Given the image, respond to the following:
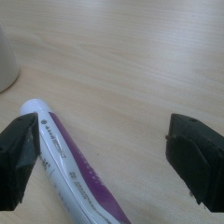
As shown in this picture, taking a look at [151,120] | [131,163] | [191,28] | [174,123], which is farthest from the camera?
[191,28]

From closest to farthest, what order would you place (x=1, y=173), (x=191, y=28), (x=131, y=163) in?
1. (x=1, y=173)
2. (x=131, y=163)
3. (x=191, y=28)

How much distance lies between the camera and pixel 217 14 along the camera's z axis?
0.300 metres

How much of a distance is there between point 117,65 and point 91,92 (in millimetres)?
51

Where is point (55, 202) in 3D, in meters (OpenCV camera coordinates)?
(-0.040, 0.065, 0.139)

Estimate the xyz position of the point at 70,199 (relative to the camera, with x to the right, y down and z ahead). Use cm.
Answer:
(-2.4, 5.1, 11.6)

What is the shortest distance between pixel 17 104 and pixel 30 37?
0.136 metres

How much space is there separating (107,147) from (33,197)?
0.070m

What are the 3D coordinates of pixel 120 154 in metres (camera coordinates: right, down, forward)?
(0.007, 0.035, 0.169)

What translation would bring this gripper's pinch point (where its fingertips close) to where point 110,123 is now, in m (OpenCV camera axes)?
(0.005, 0.002, 0.076)

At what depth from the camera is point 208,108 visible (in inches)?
7.76

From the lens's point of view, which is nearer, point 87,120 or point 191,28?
point 87,120

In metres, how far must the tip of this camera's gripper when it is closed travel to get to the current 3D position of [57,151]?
0.041

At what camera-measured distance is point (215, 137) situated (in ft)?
0.263

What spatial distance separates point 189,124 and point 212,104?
0.125 metres

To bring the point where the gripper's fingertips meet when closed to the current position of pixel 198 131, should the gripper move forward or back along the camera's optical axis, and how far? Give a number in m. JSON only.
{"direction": "back", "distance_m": 0.028}

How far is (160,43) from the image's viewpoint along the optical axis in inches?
10.44

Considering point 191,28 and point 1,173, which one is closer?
point 1,173

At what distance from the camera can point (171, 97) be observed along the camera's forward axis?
0.208 m

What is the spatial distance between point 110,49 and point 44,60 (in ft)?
0.285

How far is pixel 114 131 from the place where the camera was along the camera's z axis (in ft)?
0.600

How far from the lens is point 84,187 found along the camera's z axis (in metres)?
0.122

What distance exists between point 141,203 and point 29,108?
114 mm

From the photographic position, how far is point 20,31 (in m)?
0.306

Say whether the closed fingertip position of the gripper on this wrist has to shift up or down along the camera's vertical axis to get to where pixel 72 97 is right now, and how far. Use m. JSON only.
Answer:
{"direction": "up", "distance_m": 0.024}

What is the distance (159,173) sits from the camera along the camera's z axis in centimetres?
15.8

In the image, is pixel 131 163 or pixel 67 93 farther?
pixel 67 93
